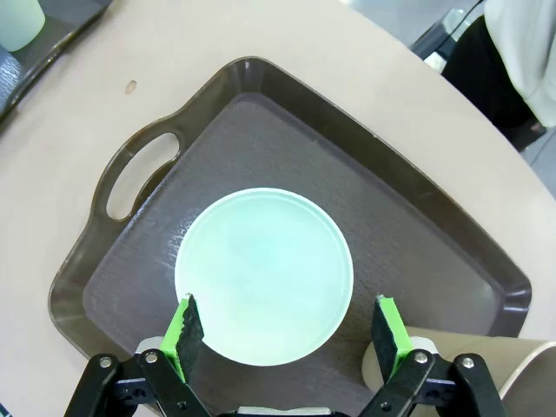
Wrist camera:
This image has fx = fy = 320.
Between the spot at pixel column 293, row 356 and the dark woodgrain mat at column 260, row 140, the greater distance from the camera belongs to the dark woodgrain mat at column 260, row 140.
The vector from the spot at pixel column 293, row 356 to the dark woodgrain mat at column 260, row 140 has a length of 0.173 m.
In the real scene, the spot at pixel column 228, row 188 and the spot at pixel column 314, row 199 are separated by 0.072 m, point to point.
The spot at pixel column 228, row 188 lies at roughly 0.253 m from the camera.
From the lens, the spot at pixel column 314, row 199 is about 0.260 m away.
Straight-line distance, the spot at pixel column 480, row 262 to the spot at pixel column 15, row 268: 0.452 m.
Along the camera's viewing axis, the spot at pixel column 15, row 268 is 0.215 m out.
From where the picture was taken, the spot at pixel column 327, row 111 is about 0.252 m away.
